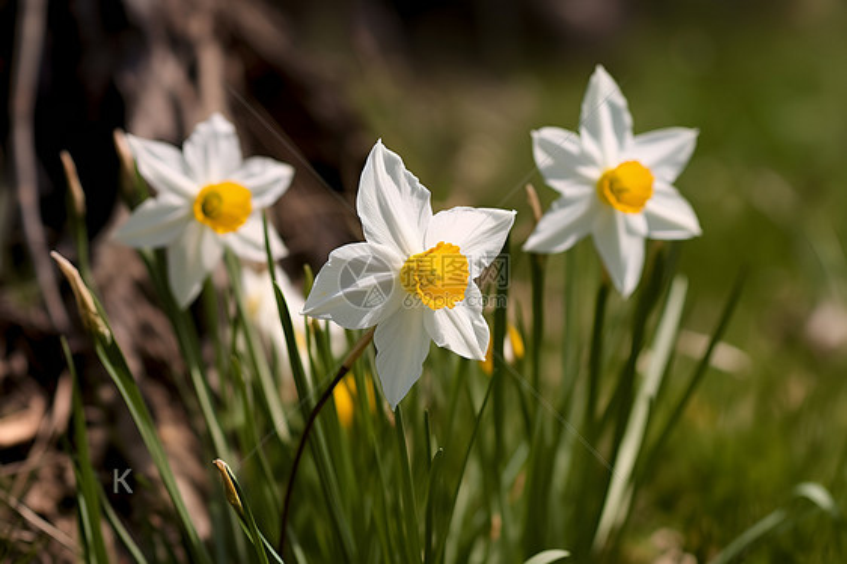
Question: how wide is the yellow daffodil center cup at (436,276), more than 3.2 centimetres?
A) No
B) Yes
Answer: A

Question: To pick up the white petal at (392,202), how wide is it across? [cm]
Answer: 2.0 centimetres

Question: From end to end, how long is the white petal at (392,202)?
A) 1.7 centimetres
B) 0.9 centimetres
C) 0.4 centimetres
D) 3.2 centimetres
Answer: D

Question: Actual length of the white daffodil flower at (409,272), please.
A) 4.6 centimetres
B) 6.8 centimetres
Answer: B

